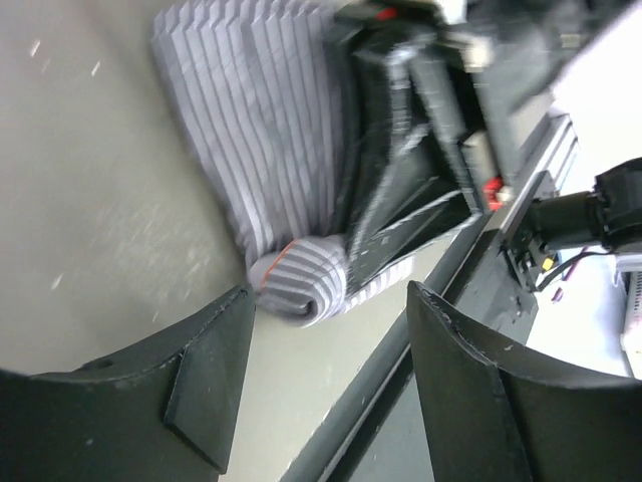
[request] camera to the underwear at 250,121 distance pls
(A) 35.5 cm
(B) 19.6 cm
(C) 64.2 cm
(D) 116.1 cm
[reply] B
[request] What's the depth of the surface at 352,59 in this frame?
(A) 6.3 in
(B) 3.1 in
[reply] A
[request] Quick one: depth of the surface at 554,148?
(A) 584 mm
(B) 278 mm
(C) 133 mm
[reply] A
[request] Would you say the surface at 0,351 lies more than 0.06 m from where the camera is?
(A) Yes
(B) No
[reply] A
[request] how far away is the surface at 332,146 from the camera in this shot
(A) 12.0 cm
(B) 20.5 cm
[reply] B
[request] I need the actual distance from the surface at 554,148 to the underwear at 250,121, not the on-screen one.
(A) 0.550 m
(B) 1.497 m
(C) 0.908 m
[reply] A
